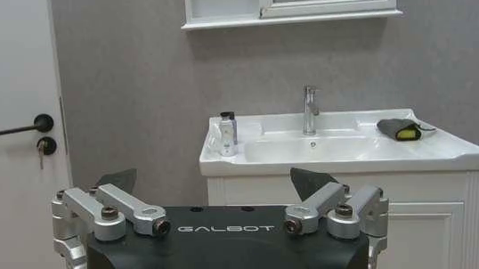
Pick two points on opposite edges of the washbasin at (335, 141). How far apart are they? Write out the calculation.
True span ~ 77.9 cm
Endpoints: (203, 145), (459, 138)
Span in pixels = sqrt((459 - 203)**2 + (145 - 138)**2) = 256 px
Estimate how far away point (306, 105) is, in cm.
130.1
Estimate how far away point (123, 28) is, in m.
1.385
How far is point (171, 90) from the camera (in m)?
1.408
